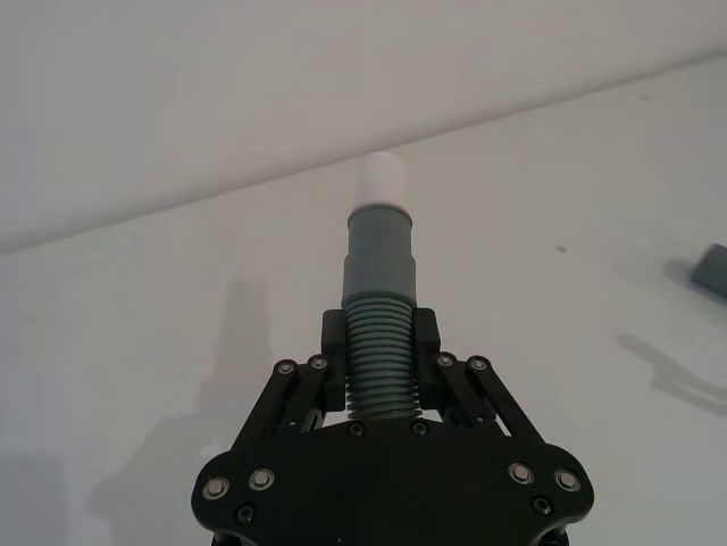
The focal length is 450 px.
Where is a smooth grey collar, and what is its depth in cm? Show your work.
Position in the image: (382, 240)
Edge pixels: (347, 255), (411, 255)
Size in pixels = 411 - 347 = 64 px
Actual size ~ 2.5 cm
Distance from the camera = focal length * actual size / size in pixels = 450 * 2.5 / 64 = 17.6 cm
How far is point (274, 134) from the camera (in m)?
0.314
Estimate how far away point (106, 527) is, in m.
0.185
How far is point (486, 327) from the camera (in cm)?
26.2
